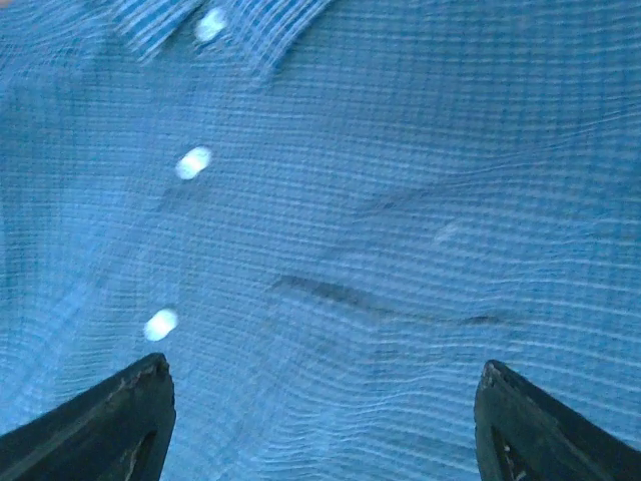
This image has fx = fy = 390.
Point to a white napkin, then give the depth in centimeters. Not in this picture.
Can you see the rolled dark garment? No.
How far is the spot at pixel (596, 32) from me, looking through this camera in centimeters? 15.7 cm.
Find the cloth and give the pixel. (401, 200)
